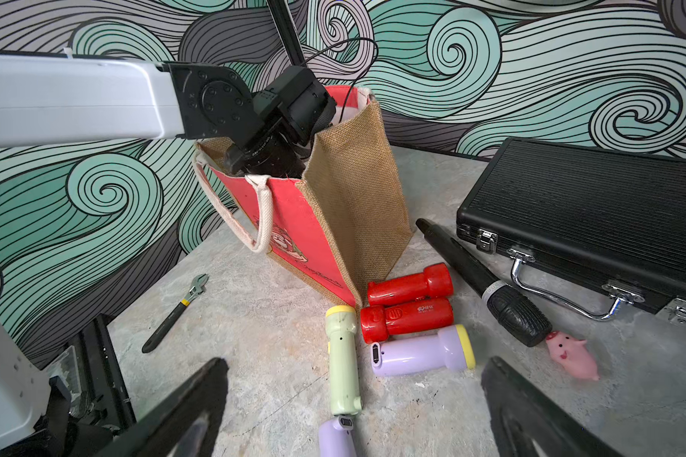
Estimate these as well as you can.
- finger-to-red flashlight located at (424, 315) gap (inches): 10.9
